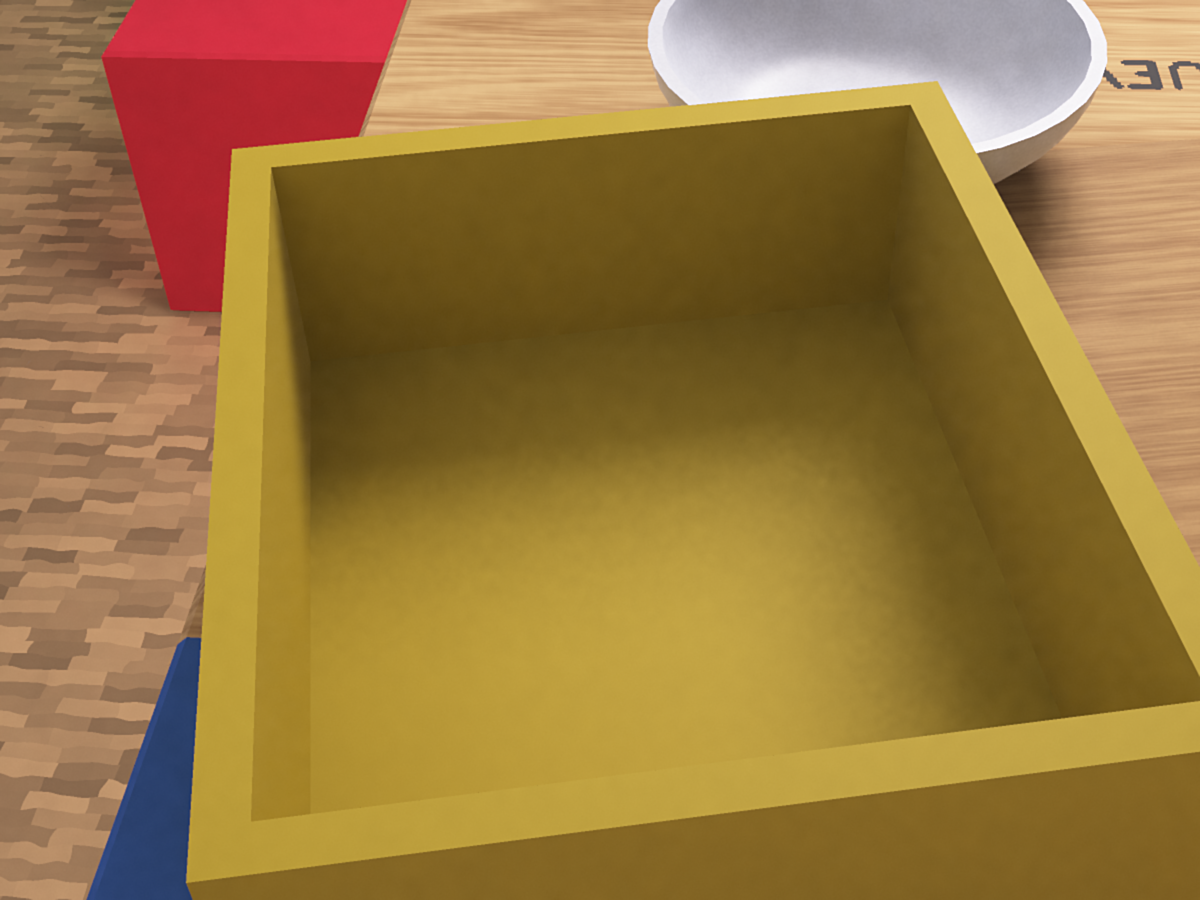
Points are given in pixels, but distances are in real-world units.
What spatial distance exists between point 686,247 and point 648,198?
1.4 cm

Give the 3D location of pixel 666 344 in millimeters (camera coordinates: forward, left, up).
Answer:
(304, -13, 20)

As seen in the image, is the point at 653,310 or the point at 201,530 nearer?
the point at 653,310

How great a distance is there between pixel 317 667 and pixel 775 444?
89 millimetres

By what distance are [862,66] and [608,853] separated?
0.241 meters

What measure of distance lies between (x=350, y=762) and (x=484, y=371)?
0.089 meters

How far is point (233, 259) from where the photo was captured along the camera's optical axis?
25.5cm

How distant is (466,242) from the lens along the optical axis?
0.290m

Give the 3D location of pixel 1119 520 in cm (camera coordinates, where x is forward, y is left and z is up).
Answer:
(20.9, -6.7, -0.9)

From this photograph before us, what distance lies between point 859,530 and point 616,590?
0.042 metres

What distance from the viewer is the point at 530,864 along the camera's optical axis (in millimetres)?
181

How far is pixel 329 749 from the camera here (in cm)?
24.0

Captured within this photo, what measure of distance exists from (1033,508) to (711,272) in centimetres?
8.5

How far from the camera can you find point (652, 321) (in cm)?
30.8

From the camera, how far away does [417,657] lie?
25.2cm

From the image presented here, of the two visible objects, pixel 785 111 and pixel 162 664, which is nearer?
pixel 785 111

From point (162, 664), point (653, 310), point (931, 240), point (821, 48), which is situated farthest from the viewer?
point (162, 664)

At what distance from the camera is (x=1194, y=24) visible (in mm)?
391

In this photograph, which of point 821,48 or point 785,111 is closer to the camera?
point 785,111

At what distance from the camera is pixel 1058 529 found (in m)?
0.232

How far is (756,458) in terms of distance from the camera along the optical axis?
28.2cm

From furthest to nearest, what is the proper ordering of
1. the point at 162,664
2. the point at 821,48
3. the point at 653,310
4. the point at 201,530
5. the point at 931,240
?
the point at 201,530
the point at 162,664
the point at 821,48
the point at 653,310
the point at 931,240

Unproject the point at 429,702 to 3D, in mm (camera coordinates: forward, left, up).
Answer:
(245, 26, -38)
